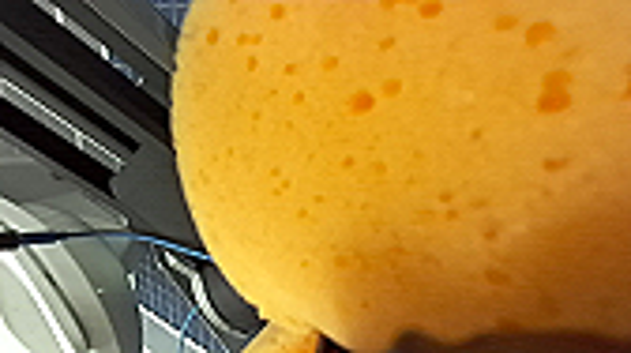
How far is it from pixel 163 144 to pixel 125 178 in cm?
5.4

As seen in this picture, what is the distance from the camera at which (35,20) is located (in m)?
0.169

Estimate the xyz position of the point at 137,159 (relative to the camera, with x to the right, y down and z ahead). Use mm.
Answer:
(-105, -12, 202)

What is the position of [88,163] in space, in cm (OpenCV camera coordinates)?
(-16.2, -1.2, 24.2)

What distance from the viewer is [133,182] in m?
0.221

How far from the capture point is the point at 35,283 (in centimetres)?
47.9

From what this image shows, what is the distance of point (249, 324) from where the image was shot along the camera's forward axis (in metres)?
0.291

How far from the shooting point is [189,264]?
0.932 ft

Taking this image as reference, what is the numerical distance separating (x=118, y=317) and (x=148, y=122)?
1.551ft

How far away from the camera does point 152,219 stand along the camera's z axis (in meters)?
0.249

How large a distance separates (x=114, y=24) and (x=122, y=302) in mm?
500

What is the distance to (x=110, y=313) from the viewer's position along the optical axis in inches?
20.04

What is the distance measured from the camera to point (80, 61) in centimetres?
17.6

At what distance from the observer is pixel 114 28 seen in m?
0.197

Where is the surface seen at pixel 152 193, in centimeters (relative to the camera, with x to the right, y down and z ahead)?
(-10.6, 1.0, 22.5)
